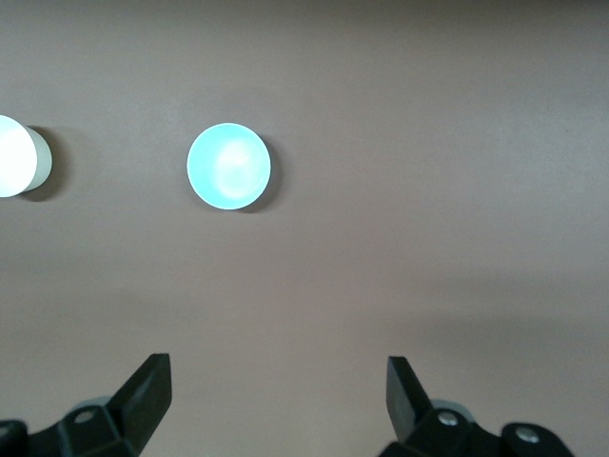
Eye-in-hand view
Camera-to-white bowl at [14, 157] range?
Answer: 21.4 inches
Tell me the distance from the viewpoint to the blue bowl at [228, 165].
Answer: 21.9 inches
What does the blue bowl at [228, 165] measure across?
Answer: 4.8 inches
